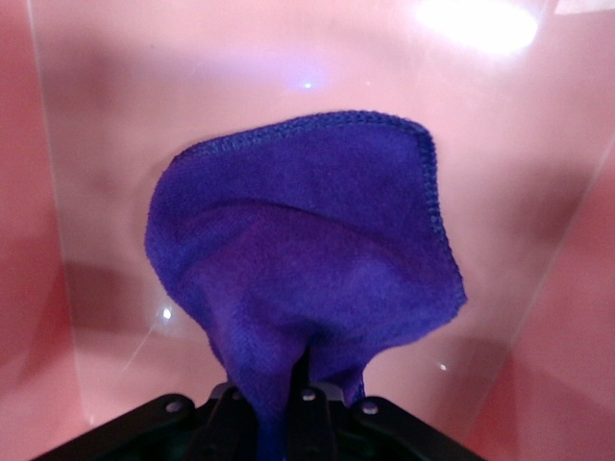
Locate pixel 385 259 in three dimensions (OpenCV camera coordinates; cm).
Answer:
(2.8, 1.0, 13.7)

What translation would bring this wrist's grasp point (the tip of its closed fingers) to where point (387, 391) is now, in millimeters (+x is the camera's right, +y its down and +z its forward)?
(53, 27, 38)

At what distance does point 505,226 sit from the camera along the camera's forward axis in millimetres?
157

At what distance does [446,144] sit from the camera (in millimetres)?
144

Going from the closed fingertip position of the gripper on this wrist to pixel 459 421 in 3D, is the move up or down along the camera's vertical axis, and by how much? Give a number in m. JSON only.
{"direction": "down", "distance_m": 0.047}

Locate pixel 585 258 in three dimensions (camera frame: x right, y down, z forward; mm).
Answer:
(113, 11, 151)

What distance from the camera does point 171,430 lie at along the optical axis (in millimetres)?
103

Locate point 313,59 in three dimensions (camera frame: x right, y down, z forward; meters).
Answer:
(0.001, -0.061, 0.131)

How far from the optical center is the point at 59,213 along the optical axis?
161 mm

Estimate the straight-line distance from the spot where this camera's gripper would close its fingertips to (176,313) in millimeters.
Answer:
61

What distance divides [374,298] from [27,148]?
143mm

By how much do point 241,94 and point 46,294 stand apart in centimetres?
12.6

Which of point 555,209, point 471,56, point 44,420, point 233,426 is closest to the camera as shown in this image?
point 233,426

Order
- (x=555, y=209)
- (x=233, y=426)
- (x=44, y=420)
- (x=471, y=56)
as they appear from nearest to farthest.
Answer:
(x=233, y=426)
(x=471, y=56)
(x=555, y=209)
(x=44, y=420)

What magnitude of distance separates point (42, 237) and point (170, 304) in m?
0.061

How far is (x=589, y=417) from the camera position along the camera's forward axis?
0.142 meters

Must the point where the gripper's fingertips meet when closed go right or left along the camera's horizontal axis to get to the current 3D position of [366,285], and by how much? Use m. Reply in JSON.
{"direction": "right", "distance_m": 0.031}

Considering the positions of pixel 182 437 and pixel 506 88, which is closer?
pixel 182 437

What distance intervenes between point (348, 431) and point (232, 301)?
5.2cm

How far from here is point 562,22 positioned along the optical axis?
0.126 metres

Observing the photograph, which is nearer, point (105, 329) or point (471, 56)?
point (471, 56)

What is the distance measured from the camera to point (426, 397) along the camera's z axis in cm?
20.0

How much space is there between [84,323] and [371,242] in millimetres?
152

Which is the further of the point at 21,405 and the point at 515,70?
the point at 21,405

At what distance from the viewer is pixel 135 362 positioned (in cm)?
19.7

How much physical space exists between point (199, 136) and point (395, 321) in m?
0.103

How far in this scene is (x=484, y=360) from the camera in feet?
0.622
